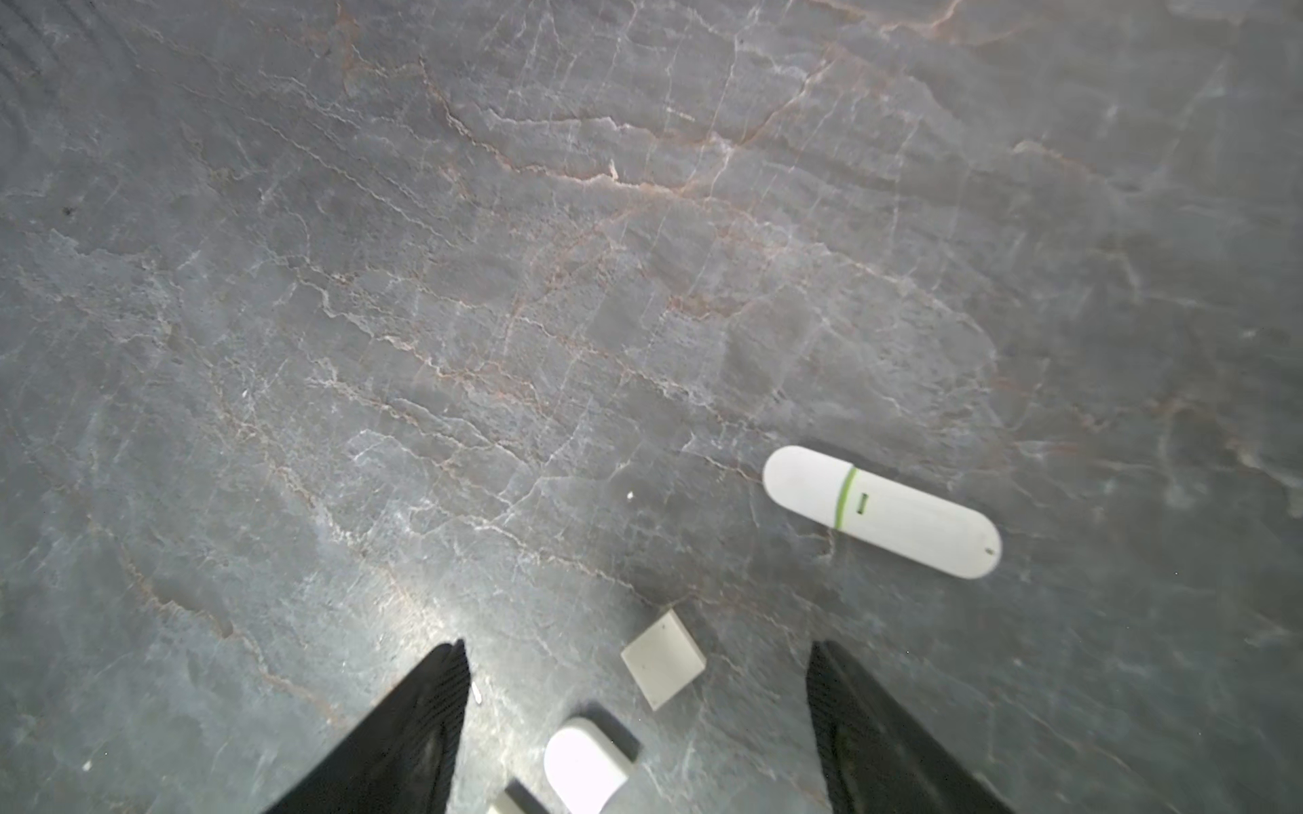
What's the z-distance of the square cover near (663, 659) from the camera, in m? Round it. 0.12 m.
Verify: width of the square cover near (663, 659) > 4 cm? No.
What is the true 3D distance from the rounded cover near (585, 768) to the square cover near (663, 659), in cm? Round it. 3 cm.
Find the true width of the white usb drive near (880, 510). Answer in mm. 17 mm.
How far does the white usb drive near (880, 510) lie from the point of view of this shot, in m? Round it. 0.12 m.
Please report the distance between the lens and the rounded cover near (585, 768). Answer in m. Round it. 0.12 m.
